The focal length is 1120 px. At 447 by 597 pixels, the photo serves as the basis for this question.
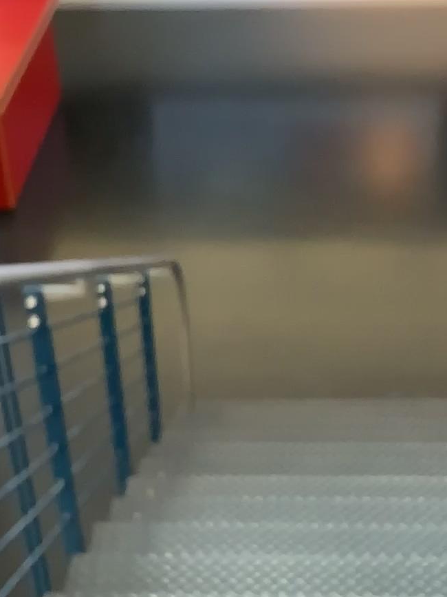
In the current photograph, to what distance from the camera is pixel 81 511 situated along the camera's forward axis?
346cm

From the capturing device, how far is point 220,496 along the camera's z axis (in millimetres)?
3809

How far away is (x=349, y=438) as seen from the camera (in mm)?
4635

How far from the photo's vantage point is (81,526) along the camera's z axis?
3.37 metres

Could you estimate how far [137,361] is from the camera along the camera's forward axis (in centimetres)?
433

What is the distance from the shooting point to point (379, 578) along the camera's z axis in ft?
9.14
